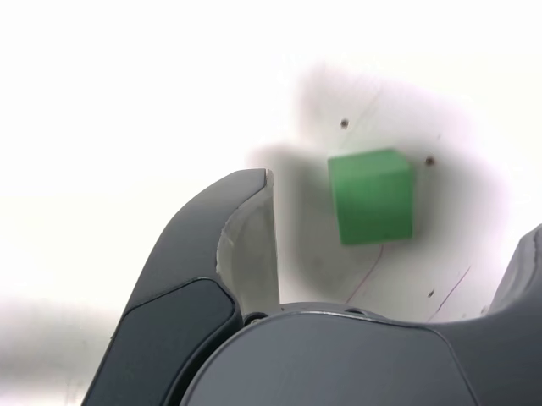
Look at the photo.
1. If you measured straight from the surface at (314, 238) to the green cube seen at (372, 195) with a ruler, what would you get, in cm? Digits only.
6.4
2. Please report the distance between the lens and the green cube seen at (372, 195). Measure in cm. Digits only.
17.7
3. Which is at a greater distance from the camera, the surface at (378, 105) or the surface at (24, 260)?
surface at (24, 260)
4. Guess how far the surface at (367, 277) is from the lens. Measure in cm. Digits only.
23.7
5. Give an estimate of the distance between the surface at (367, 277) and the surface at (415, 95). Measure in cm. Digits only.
12.6
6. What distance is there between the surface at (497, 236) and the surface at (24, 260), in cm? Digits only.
35.0
